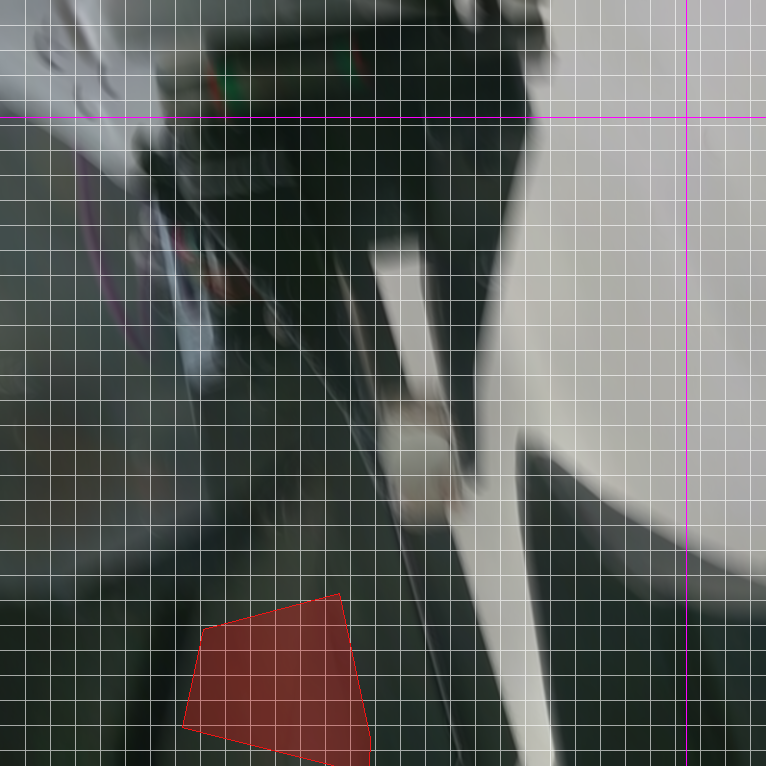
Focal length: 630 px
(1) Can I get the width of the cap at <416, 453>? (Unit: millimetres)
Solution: about 20mm
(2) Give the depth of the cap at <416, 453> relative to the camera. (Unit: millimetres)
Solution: about 172mm
